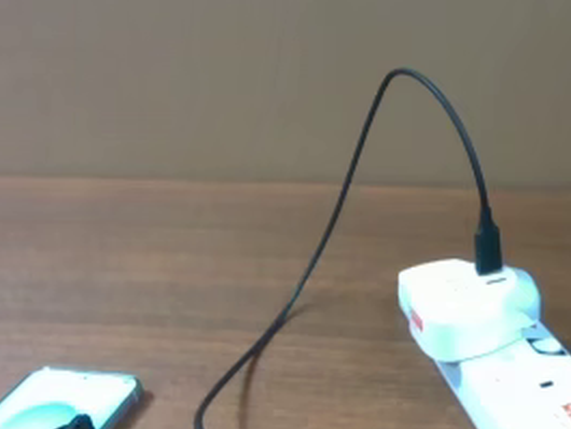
I need to know: is pixel (429, 175) over 100 cm from the camera? Reply YES or NO.
NO
From the camera, how far is pixel (550, 89) (centimetres)? A rough figure will do.
58 cm
Find which of pixel (335, 352) and pixel (244, 126) lies farther from the camera.
pixel (244, 126)
Need depth of pixel (460, 277) from the camera. (Unit: centimetres) A rough figure will do.
38 cm
Estimate how far from the lens pixel (369, 180) is. (Unit: centimetres) A rough figure will do.
67 cm
Would you say pixel (317, 233) sits under 40 cm away from the camera? Reply YES or NO.
NO
